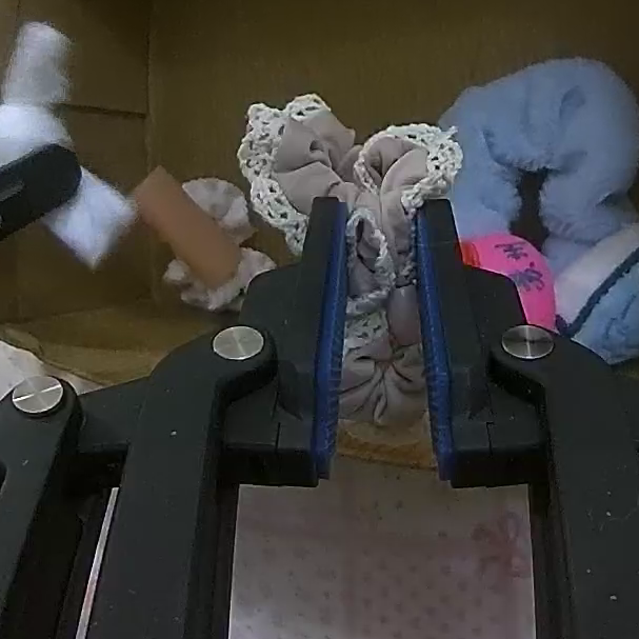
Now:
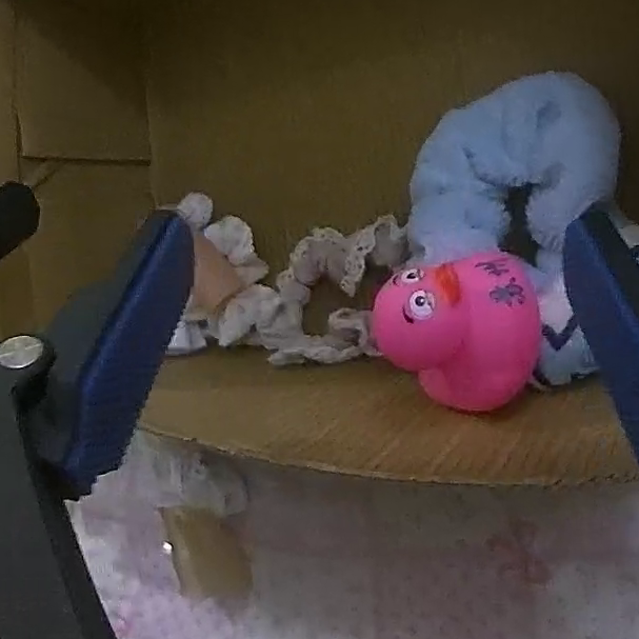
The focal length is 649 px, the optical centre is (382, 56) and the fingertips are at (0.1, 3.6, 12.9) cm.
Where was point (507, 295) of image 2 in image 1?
[527, 280]
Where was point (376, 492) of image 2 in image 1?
[356, 473]
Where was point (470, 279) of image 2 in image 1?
[490, 260]
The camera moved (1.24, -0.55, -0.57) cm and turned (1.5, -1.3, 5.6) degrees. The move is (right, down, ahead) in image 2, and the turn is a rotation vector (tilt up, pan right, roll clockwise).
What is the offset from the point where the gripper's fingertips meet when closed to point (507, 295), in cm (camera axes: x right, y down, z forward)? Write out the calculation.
Match in image 1: (527, 280)
Lens distortion: noticeable, but triangulation still works here
With the camera's turn undone = (527, 280) rotated by (-1.5, 1.3, -5.6) degrees = (566, 284)
Parallax in x = 566 − 507 = 59 px
Pixels from centre = 566 − 382 = 184 px
Depth = (focal length × move right − pixels from centre × move ahead) ÷ parallax = (649 × 1.24 − 184 × (-0.57)) ÷ 59 = (804.76 − (-104.88)) ÷ 59 = 909.64 ÷ 59 = 15.4 cm
Right of the camera ≈ 3.2 cm
Down from the camera ≈ 6.0 cm
From the fingertips = (right, down, depth) − fingertips = (3.2, 6.0, 15.4) − (0.1, 3.6, 12.9) = (3.1, 2.4, 2.5) cm
Between the fingers? no
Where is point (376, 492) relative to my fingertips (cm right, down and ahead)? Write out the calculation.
Match in image 1: (356, 473)
Lens distortion: too large to triangulate
Estimated depth ≈ 19.9 cm
Right of the camera ≈ -0.2 cm
Down from the camera ≈ 16.0 cm
From the fingertips = (right, down, depth) − fingertips = (-0.2, 16.0, 19.9) − (0.1, 3.6, 12.9) = (-0.3, 12.4, 7.0) cm
Between the fingers? no
